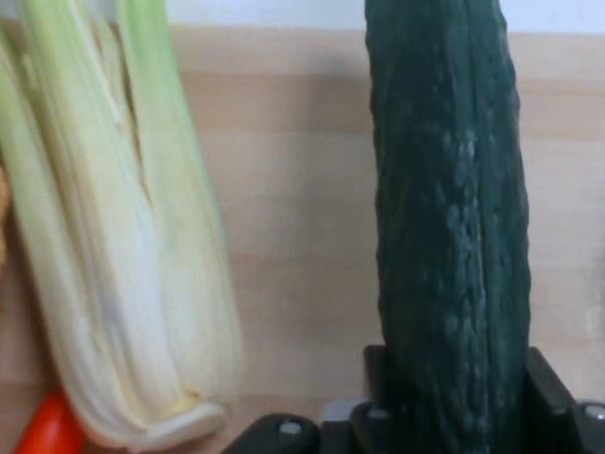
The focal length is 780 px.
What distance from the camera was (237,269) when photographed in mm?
270

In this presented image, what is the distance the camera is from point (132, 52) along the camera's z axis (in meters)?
0.278

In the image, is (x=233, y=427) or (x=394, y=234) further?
(x=233, y=427)

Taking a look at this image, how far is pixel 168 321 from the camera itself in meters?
0.227

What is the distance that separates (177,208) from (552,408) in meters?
0.141

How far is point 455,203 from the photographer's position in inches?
6.23

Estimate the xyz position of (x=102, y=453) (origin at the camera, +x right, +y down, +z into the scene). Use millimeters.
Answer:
(-64, 73, 253)

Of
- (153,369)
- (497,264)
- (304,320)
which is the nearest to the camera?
(497,264)

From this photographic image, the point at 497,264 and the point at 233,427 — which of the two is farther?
the point at 233,427

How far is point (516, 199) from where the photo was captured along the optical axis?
0.538 ft

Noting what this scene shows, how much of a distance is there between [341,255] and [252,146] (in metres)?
0.053

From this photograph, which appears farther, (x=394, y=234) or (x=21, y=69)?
(x=21, y=69)

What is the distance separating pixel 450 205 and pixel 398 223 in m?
0.012

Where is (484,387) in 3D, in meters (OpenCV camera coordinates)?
(0.035, 0.031, 0.150)

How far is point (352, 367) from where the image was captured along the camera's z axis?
0.257 meters

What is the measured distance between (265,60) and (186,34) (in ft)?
0.107

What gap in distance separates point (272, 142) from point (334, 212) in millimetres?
35

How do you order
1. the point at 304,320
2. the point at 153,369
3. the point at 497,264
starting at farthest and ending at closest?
the point at 304,320 → the point at 153,369 → the point at 497,264

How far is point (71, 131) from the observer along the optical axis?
25.1 centimetres

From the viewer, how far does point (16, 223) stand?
0.836 feet

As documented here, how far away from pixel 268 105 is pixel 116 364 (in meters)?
0.115

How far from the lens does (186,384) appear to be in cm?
22.2

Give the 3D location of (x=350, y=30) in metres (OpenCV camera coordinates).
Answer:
(0.018, -0.074, 0.297)
